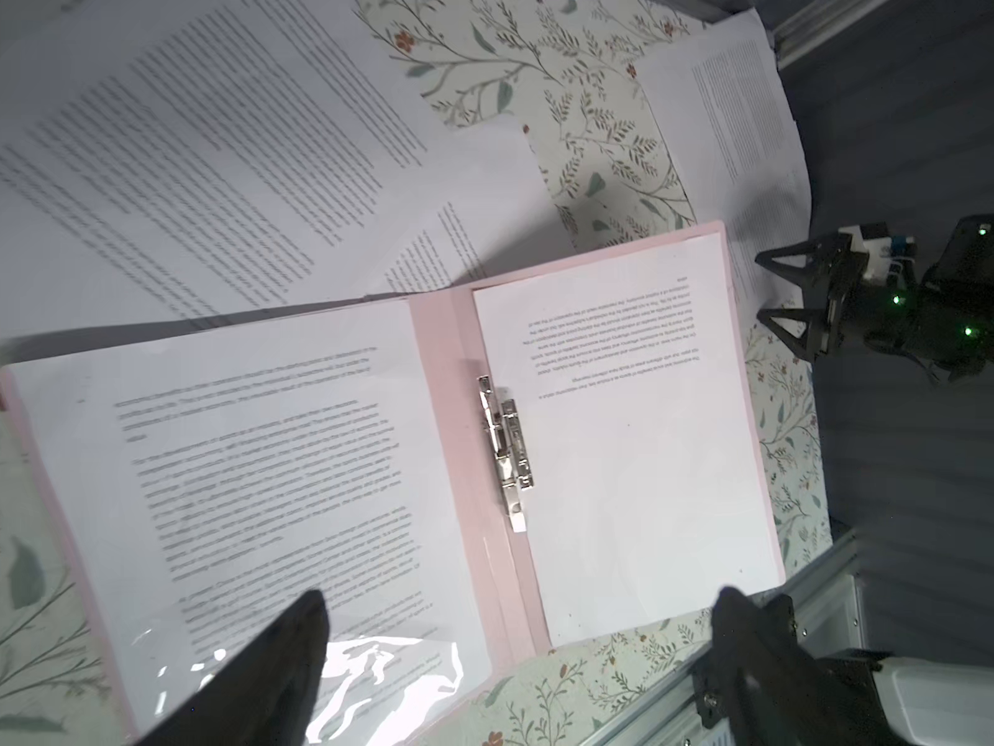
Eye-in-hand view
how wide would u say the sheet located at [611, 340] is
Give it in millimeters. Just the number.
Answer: 203
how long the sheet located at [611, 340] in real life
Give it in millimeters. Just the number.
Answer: 310
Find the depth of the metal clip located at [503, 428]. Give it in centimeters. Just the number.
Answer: 36
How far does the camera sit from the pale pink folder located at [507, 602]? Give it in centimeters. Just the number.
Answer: 36
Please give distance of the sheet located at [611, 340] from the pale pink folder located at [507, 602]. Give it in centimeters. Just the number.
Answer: 23
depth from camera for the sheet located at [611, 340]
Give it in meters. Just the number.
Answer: 0.36
